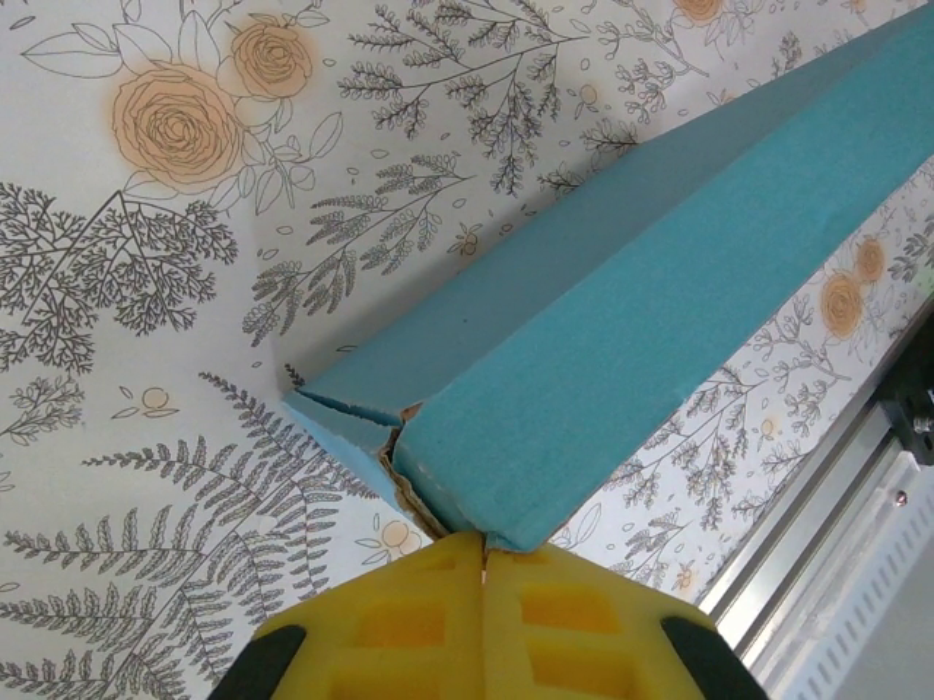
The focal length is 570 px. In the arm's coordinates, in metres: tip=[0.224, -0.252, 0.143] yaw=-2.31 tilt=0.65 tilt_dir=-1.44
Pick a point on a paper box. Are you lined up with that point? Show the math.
Paper box: pixel (491, 409)
Spot straight below the gripper: (327, 455)
Gap right in the picture ≈ 0.000 m
Gap up in the picture ≈ 0.025 m
Picture right, in the arm's axes = (cos(yaw), sin(yaw)) = (cos(-2.31), sin(-2.31)) = (-0.674, -0.739)
Picture up, in the arm's axes = (-sin(yaw), cos(yaw)) = (0.739, -0.674)
Move = gap right × picture right + gap up × picture up = 0.000 × (-0.674, -0.739) + 0.025 × (0.739, -0.674) = (0.018, -0.017) m
Target = tip + move = (0.224, -0.252) + (0.018, -0.017) = (0.242, -0.269) m
Length of the move = √(0.018² + (-0.017)²) = 0.025 m
Lined up (within 0.02 m)? 0.025 ≥ 0.02, so no
